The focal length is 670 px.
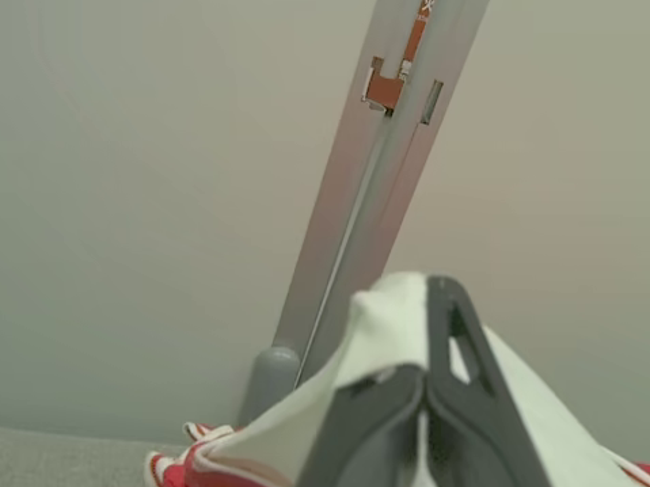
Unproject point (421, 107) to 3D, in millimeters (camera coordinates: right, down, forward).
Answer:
(77, -107, 518)

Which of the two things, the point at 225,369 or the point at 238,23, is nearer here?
the point at 238,23

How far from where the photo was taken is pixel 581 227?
0.58 meters

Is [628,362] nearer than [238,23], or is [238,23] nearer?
[238,23]

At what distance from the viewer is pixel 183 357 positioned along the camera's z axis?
0.60 m

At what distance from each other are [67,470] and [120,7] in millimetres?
324

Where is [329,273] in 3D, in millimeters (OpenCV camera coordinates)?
(6, 25, 577)

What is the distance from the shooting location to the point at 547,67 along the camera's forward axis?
510mm

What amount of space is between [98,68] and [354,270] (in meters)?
0.25

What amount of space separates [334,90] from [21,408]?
0.39m

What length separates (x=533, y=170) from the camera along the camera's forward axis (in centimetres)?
54.9

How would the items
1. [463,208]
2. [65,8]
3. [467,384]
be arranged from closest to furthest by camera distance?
[467,384]
[65,8]
[463,208]

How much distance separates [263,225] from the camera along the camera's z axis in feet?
1.81

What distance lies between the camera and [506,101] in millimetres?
520

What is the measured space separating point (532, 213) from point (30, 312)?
16.86 inches

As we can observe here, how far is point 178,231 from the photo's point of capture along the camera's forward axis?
546 mm

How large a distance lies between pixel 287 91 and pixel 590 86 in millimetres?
244

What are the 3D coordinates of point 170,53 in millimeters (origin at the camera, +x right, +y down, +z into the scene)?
(-107, -134, 485)

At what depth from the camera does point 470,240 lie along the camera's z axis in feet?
1.88

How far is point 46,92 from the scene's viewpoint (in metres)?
0.49

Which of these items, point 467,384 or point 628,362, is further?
point 628,362

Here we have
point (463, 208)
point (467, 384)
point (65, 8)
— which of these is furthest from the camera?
point (463, 208)

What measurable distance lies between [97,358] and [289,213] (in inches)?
8.32
